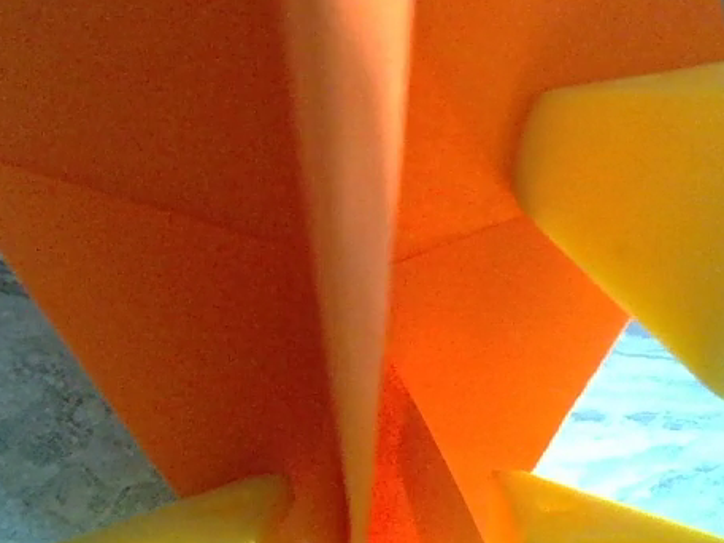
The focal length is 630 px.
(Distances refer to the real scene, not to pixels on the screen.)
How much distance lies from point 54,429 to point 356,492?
0.142ft

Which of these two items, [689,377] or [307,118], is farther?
[689,377]

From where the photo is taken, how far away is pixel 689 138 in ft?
0.207

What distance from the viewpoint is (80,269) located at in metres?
0.076

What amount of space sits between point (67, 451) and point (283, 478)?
0.099 feet

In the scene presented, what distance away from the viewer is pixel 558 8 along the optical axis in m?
0.078

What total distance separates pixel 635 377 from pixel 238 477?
0.101 metres

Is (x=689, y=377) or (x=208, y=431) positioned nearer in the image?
(x=208, y=431)

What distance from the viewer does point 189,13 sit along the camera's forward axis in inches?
2.74

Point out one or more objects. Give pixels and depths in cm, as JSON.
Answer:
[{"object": "plane", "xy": [181, 177], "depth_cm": 7.5}]

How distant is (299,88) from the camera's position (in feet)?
0.243

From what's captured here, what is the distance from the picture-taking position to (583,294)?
0.092 meters

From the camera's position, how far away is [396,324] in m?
0.087

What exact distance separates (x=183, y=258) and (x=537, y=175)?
0.152ft

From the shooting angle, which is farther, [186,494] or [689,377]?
[689,377]

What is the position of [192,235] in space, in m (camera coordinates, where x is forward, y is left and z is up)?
(0.077, 0.021, 0.004)

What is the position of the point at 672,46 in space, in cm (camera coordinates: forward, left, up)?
(8.0, -4.1, 3.0)

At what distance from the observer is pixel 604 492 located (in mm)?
155
